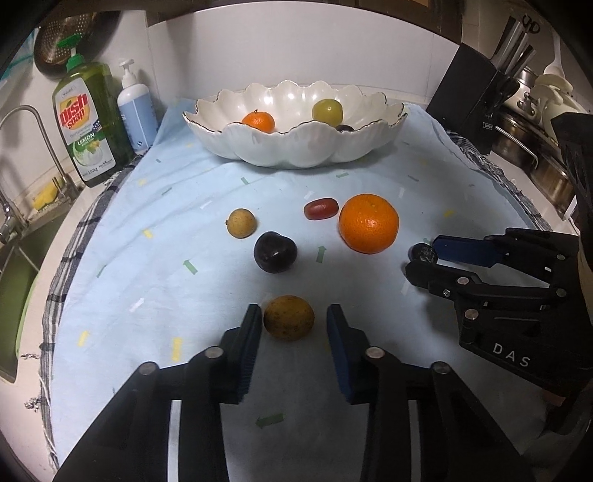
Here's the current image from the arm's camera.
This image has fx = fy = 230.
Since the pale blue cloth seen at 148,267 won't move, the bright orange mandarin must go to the left in the image to meet it.
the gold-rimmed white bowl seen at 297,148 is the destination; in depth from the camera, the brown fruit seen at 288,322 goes farther
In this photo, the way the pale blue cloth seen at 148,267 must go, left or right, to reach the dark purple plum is right.
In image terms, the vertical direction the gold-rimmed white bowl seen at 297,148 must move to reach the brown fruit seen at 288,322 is down.
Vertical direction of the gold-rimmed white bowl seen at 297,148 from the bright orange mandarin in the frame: up
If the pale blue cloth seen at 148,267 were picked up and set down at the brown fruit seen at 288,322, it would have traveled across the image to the right.
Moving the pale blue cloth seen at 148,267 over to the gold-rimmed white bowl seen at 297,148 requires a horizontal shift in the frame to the right.
